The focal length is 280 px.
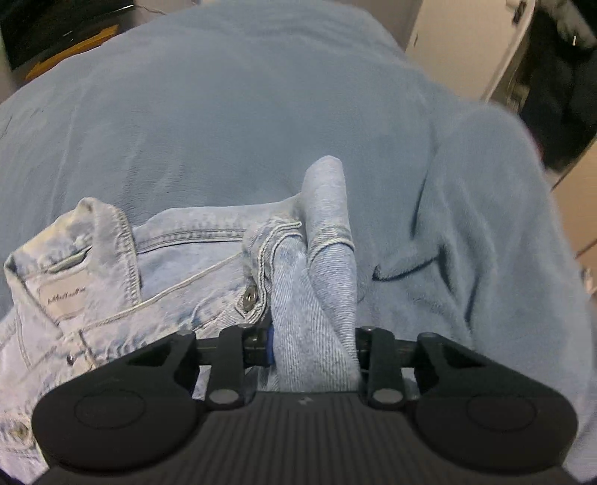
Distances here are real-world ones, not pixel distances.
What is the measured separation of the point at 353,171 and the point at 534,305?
292 mm

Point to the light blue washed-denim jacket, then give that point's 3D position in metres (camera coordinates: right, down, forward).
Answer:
(179, 261), at (-0.112, 0.010, 0.239)

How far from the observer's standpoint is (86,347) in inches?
7.17

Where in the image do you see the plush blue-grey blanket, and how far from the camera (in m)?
(243, 112), 0.342 m

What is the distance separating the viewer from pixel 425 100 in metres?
0.441

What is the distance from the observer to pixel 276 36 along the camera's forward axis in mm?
452

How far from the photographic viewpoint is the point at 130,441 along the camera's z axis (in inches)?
1.49

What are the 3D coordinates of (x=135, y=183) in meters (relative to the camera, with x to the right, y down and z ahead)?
(-0.190, -0.077, 0.272)

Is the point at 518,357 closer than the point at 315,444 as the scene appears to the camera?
No

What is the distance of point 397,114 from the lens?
0.405 metres

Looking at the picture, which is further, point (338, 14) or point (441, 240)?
point (338, 14)

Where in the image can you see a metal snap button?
[249, 297]

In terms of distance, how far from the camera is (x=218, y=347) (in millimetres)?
90

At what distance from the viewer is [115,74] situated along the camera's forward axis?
1.168 ft

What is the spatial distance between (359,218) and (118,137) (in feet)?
1.096

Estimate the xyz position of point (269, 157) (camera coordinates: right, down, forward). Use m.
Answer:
(-0.038, -0.111, 0.319)

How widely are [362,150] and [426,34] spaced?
2.416m

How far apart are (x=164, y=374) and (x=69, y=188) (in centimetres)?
33.8

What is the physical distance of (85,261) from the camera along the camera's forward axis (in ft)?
0.712
